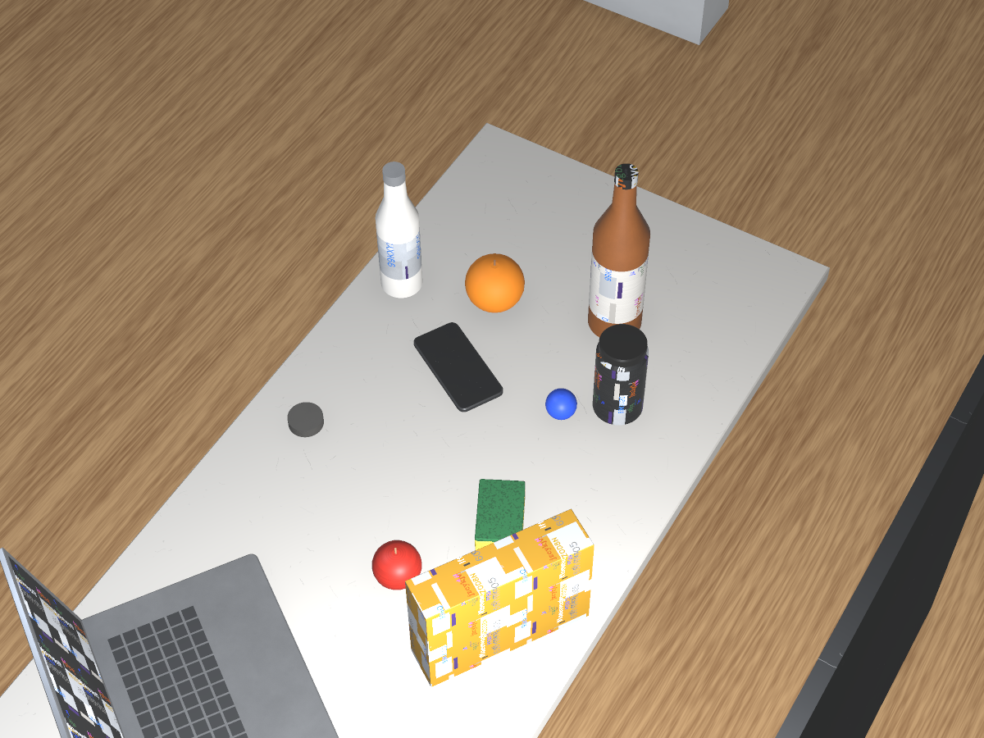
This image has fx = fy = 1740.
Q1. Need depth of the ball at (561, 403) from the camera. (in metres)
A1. 2.32 m, roughly.

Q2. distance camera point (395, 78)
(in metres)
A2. Around 3.81 m.

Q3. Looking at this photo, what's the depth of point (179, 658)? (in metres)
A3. Close to 2.12 m.

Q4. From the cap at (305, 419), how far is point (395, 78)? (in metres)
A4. ~1.63 m

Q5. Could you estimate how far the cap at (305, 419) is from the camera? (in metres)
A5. Depth: 2.33 m.

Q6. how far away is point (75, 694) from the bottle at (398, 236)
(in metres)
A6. My estimate is 0.77 m.

